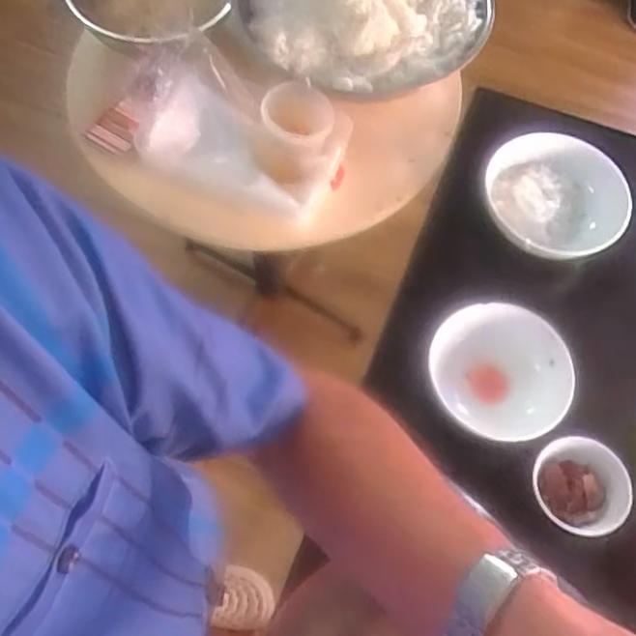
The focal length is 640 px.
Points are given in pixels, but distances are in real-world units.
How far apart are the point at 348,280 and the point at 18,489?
1.391 m

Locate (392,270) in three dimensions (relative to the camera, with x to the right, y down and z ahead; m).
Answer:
(0.187, -0.119, 1.602)

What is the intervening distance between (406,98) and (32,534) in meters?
0.811

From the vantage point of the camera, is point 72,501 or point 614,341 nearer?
point 72,501

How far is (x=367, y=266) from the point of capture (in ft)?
5.206

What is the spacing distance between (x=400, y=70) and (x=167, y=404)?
69.2 centimetres

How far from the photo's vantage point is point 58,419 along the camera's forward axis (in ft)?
0.861

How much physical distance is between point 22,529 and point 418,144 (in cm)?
80.6

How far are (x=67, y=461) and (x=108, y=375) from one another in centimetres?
3.9

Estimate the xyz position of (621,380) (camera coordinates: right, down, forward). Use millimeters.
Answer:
(569, 117, 1208)

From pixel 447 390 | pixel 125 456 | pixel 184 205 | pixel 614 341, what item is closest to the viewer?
pixel 125 456

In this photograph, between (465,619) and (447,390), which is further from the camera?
(447,390)

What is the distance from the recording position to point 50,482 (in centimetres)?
26.2

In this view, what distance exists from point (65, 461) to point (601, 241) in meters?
0.785

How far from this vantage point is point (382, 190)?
3.026 feet

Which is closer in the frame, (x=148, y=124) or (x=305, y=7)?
(x=148, y=124)

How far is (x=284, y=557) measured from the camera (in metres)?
1.363

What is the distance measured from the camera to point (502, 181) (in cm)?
87.8

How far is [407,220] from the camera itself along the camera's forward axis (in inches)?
58.55

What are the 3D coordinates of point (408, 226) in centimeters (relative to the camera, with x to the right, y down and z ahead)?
(21.0, -21.2, 149.6)

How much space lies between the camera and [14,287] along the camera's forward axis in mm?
240

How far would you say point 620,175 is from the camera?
2.789 ft

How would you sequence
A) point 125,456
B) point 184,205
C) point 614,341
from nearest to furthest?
point 125,456 → point 184,205 → point 614,341
